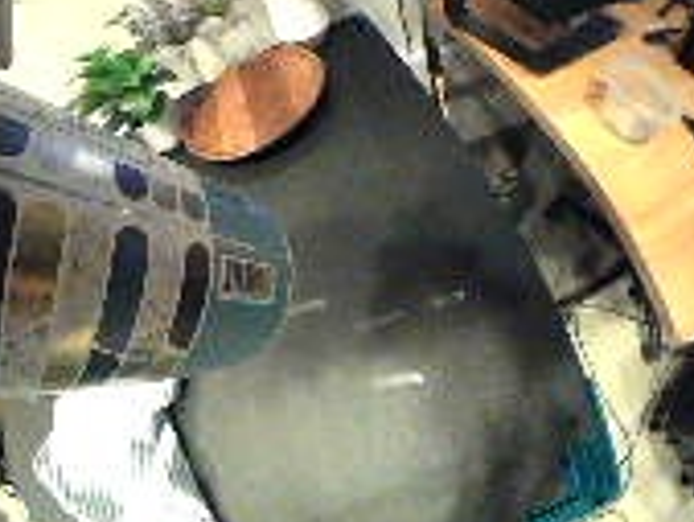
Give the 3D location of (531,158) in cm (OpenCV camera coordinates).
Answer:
(39.0, -21.3, 57.4)

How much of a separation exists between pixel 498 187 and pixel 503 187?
15 mm

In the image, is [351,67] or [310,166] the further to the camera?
[351,67]

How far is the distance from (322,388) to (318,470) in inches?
3.45

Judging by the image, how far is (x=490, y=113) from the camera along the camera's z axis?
100.0 cm

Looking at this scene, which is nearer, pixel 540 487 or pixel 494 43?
pixel 540 487

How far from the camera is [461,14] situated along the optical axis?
46.3cm

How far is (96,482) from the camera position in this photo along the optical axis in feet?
0.847

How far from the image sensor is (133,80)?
35.9cm

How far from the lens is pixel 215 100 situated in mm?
485

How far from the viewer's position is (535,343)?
27.4 centimetres

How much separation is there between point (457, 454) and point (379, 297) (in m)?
0.177

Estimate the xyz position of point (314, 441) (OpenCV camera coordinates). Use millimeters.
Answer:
(-32, 189, 292)

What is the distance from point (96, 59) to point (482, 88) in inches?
40.92

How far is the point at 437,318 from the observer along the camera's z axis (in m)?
0.309

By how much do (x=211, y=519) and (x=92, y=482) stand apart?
0.170m

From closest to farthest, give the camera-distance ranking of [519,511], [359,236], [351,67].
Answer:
[519,511], [359,236], [351,67]

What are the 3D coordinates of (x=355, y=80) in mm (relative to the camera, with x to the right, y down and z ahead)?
(17, -300, 467)

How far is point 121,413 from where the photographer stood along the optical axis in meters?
0.281

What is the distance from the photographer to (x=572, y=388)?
0.813 ft

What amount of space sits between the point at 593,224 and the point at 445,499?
42.98 inches

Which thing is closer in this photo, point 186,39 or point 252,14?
point 186,39

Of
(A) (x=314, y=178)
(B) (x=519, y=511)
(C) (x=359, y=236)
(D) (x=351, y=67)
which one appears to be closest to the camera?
(B) (x=519, y=511)
